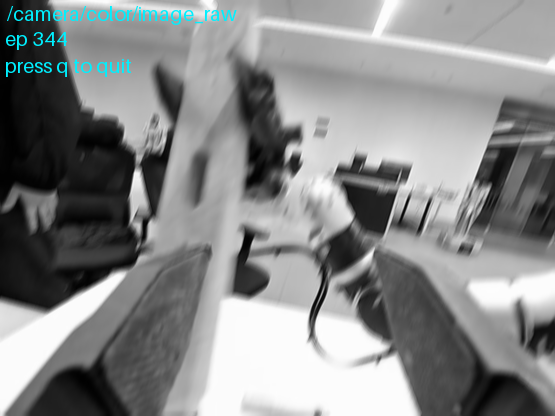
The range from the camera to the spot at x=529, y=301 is 239 mm.
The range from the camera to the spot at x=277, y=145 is 219 mm.
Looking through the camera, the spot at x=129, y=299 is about 59 mm away.
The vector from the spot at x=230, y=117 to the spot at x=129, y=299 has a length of 164 mm.
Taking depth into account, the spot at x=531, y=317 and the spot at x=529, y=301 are 14 mm apart.
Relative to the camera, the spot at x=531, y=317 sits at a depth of 234 mm.
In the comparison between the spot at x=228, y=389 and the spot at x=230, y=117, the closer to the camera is the spot at x=230, y=117.
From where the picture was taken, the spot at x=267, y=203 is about 259 mm away.
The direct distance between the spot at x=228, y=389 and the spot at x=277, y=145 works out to 395 mm.
